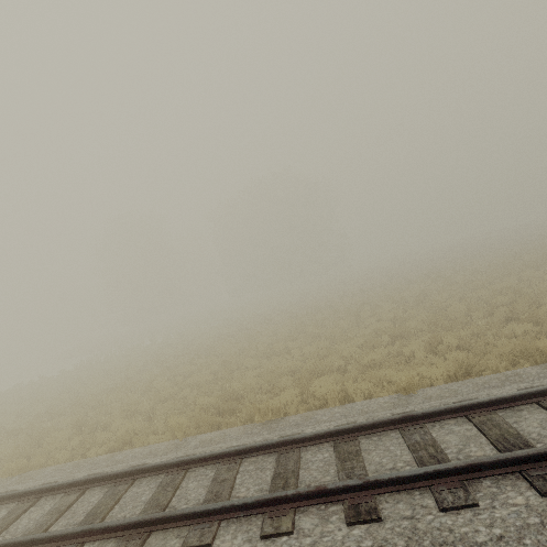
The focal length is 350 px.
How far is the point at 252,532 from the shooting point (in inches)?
172

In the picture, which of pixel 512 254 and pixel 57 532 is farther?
pixel 512 254

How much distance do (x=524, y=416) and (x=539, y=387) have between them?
614mm

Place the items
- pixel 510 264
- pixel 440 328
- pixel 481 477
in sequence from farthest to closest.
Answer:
pixel 510 264, pixel 440 328, pixel 481 477

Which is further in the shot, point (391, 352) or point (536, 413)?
point (391, 352)

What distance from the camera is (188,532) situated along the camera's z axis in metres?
4.58

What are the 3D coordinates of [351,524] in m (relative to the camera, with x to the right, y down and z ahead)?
(0.93, 3.00, 4.06)

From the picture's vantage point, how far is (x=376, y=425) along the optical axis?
5.98 meters

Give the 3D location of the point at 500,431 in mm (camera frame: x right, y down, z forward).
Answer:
(3275, 2311, 5093)

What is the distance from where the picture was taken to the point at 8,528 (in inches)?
233

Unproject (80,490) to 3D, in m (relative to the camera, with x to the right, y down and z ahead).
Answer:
(-3.77, 4.25, 6.52)

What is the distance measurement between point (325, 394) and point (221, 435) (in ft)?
8.95

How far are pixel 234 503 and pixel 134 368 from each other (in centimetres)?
1744

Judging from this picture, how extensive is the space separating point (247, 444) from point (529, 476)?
4.51 metres

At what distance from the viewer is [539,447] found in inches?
169

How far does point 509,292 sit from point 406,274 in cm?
1587

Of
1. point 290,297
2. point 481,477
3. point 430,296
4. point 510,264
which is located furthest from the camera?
point 290,297

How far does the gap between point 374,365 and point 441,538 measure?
7.29 metres

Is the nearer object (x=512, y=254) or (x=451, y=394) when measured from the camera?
(x=451, y=394)

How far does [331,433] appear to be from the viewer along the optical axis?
6032mm

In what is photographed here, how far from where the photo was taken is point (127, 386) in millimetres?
15316
